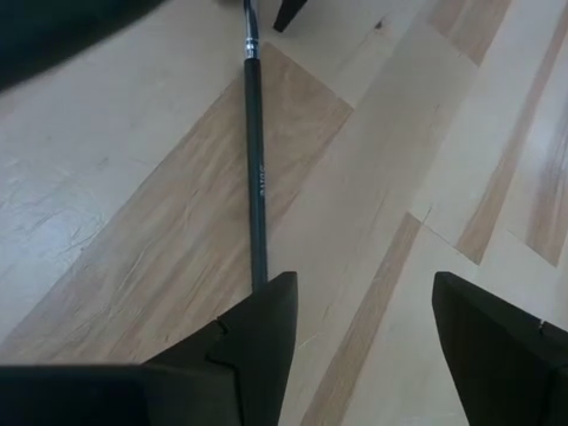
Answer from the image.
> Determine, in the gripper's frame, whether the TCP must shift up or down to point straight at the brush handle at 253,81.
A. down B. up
B
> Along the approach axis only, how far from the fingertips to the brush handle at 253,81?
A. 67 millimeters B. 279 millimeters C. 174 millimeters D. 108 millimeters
A
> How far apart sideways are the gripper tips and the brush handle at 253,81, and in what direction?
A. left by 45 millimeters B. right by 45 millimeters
A
